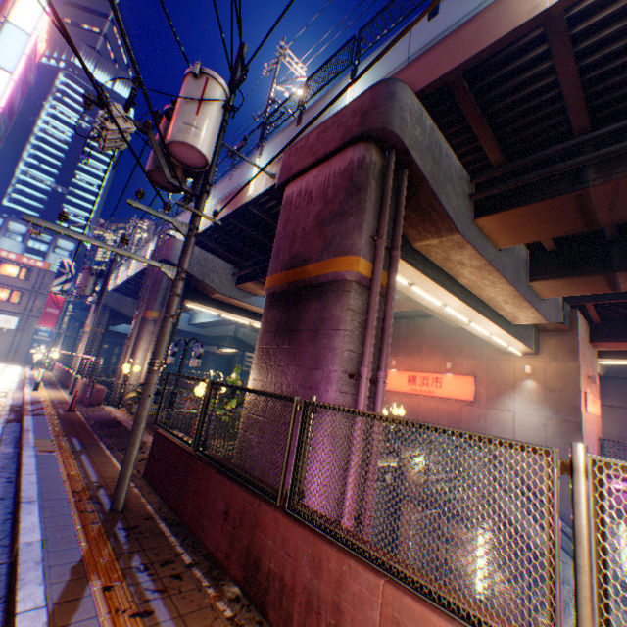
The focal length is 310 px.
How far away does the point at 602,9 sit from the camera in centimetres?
557

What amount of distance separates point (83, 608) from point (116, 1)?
12054cm

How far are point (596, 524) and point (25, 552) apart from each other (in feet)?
18.4

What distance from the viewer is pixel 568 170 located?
760 cm

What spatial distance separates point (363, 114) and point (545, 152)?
4.68 m

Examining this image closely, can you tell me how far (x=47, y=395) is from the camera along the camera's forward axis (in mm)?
16016

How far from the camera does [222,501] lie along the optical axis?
4.35 m

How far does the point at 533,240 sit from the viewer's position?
378 inches

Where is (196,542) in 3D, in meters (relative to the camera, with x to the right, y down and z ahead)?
(-1.67, 3.26, 4.47)

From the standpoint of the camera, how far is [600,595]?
1649mm

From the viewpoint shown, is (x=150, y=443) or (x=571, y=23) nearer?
(x=571, y=23)

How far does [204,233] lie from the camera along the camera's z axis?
16.3 meters

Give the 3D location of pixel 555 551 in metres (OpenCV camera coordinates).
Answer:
(1.37, 1.35, 1.78)

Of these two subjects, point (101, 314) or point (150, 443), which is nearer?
point (150, 443)

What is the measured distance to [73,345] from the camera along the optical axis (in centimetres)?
5281

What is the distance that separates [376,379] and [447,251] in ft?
17.3

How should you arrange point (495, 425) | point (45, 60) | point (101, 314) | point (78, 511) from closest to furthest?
point (78, 511) < point (495, 425) < point (101, 314) < point (45, 60)

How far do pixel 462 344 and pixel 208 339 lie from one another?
32026 millimetres

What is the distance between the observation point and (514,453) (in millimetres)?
17578

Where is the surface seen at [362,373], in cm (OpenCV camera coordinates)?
(92, 112, 581)

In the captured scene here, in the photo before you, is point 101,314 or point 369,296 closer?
point 369,296

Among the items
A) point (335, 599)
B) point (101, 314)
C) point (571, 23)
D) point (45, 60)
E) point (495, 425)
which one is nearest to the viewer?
point (335, 599)

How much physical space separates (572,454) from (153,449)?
7.20 meters
